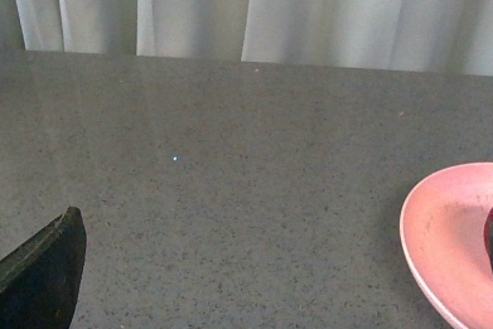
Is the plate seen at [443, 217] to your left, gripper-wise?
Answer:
No
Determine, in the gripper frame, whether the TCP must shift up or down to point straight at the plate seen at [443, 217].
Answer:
down
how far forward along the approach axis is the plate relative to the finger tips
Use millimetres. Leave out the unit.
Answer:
268
